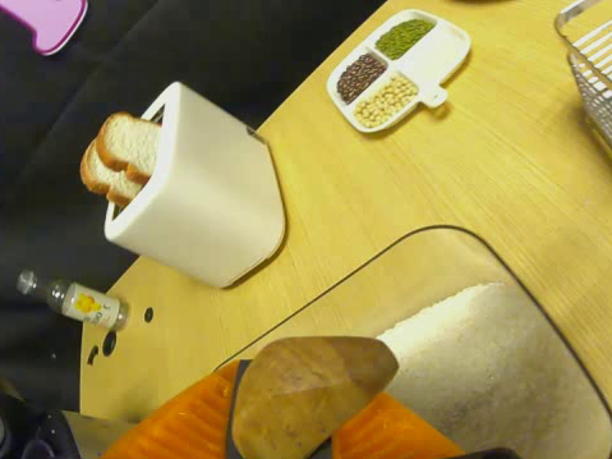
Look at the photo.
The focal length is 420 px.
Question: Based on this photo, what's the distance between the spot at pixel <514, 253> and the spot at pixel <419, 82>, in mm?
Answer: 215 mm.

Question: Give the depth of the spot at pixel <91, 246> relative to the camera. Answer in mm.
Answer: 701 mm.

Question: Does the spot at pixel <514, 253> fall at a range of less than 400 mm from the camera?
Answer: Yes.

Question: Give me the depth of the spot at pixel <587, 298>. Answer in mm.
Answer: 204 mm.

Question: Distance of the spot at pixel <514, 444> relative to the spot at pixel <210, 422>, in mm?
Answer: 196 mm.

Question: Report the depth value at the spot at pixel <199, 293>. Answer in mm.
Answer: 506 mm.

